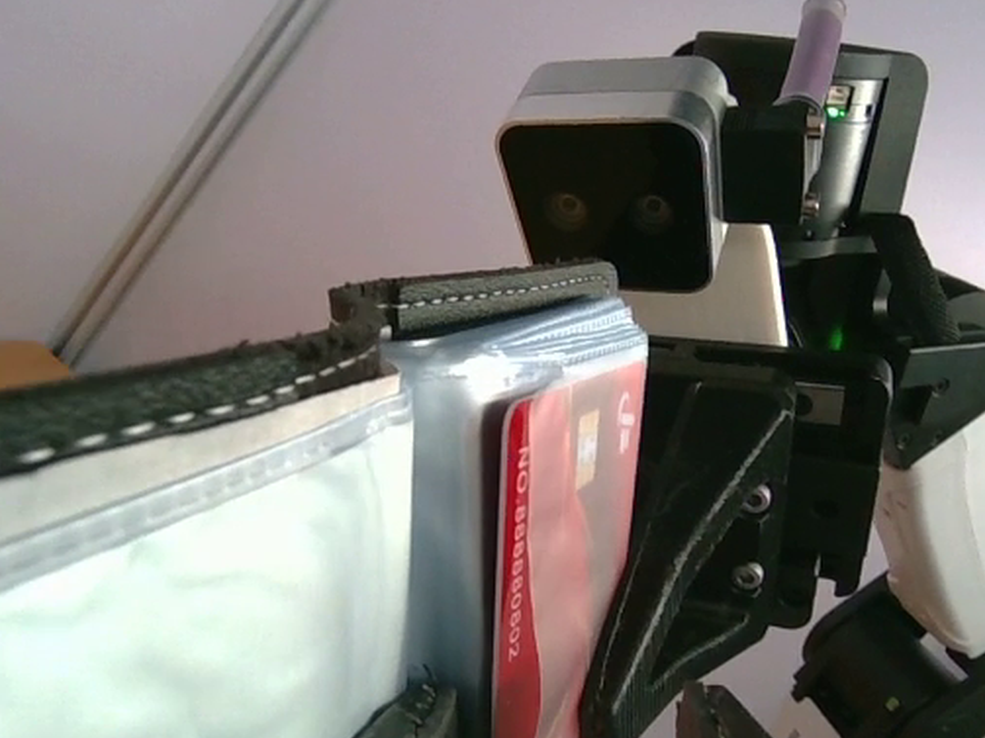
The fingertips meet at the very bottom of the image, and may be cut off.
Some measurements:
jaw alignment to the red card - 0.0 in to the right, 1.1 in up
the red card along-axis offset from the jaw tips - 1.0 in
